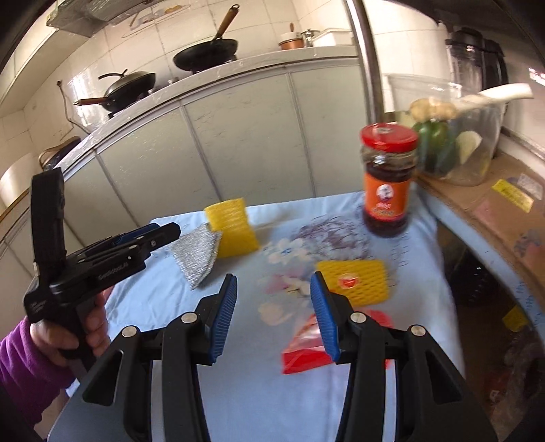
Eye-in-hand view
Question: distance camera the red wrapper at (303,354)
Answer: 150 millimetres

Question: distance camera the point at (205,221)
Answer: 370 millimetres

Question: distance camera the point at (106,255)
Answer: 118 millimetres

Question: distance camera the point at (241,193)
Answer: 850 millimetres

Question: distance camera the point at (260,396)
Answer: 147 millimetres

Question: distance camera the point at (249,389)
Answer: 154 millimetres

